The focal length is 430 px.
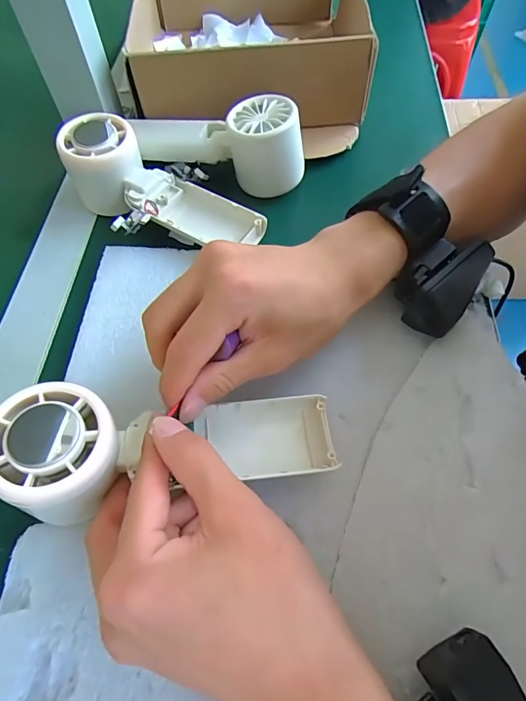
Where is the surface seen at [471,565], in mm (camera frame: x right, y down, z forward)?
(102, 105, 208)

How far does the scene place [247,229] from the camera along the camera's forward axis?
12.34 inches

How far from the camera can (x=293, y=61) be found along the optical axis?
0.344 meters

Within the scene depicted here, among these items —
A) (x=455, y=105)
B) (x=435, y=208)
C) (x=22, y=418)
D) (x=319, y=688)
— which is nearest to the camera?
(x=319, y=688)

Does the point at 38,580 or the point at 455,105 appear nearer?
the point at 38,580

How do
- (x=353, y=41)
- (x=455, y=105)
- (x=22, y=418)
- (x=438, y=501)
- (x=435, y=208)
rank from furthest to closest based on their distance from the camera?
(x=455, y=105), (x=353, y=41), (x=435, y=208), (x=438, y=501), (x=22, y=418)

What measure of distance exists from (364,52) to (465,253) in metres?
0.199

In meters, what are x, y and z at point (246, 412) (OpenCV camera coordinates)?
(-0.009, 0.035, 0.241)

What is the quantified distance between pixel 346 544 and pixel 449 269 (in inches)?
6.71

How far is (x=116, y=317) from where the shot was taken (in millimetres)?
287

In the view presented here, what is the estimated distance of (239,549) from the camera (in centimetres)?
15.7

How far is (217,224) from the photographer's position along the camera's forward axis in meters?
0.319

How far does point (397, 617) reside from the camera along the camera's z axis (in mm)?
199

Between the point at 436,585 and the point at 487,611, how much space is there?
0.024 metres

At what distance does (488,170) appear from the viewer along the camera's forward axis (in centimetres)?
27.5

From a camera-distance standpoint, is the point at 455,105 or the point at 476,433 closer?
the point at 476,433

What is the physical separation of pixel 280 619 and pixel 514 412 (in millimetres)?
179

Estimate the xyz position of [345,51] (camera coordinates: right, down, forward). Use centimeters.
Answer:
(6.6, -23.8, 34.0)

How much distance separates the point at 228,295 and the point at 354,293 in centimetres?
7.9

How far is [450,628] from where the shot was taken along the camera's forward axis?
196mm

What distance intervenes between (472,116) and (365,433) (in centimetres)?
117.9

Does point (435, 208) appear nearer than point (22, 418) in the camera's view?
No

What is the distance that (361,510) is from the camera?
22.2 centimetres
